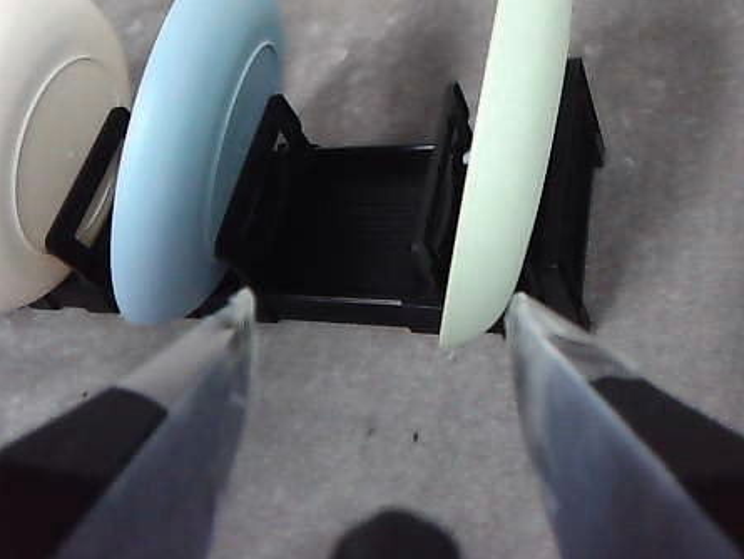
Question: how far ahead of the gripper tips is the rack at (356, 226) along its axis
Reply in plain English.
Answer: Something like 29.5 cm.

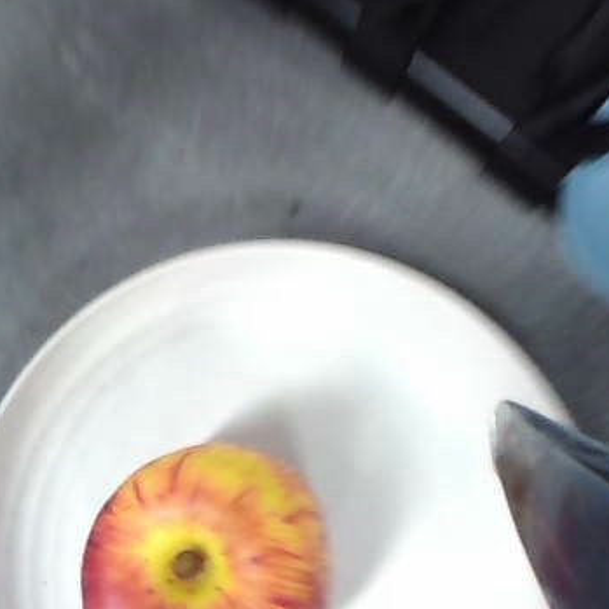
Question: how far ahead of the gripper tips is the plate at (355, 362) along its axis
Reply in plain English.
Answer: Something like 11.8 cm.

